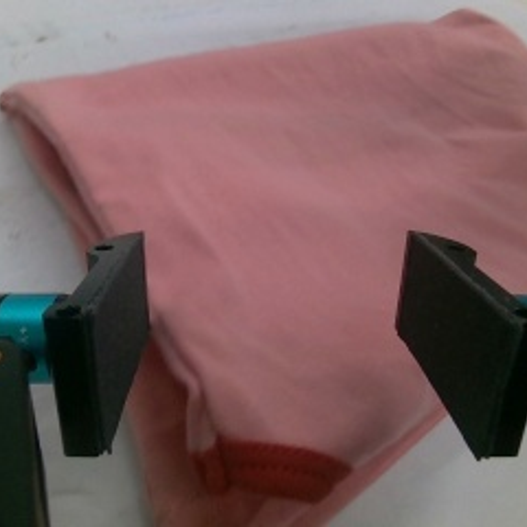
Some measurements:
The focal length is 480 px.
Operator: Tell me the distance from the viewpoint to the red stitched hem. A rough figure will do.
Robot: The z-distance from the camera to the red stitched hem is 4 inches.
